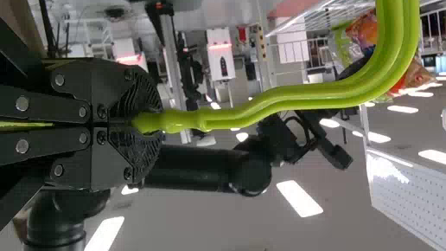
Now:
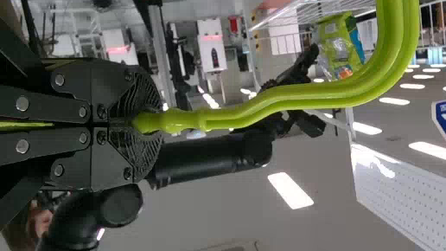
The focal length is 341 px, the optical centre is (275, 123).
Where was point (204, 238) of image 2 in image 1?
[213, 246]
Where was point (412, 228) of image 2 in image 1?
[430, 233]
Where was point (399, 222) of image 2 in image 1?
[416, 227]
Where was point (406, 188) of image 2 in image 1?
[424, 191]
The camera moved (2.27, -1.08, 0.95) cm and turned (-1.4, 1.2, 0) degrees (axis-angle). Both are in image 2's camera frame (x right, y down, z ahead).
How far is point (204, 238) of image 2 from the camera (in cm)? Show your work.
In image 1: (213, 246)
Lens distortion: small
Without the rotation = (213, 246) rotated by (1.4, -1.2, 0) degrees = (206, 237)
Parallax in x = 206 - 204 = 2 px, too small to triangulate
Depth: about 346.5 cm
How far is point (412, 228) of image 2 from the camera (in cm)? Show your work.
In image 1: (430, 233)
Lens distortion: small
Without the rotation = (430, 233) rotated by (1.4, -1.2, 0) degrees = (420, 223)
Parallax in x = 420 - 412 = 8 px, too small to triangulate
Depth: about 77.5 cm
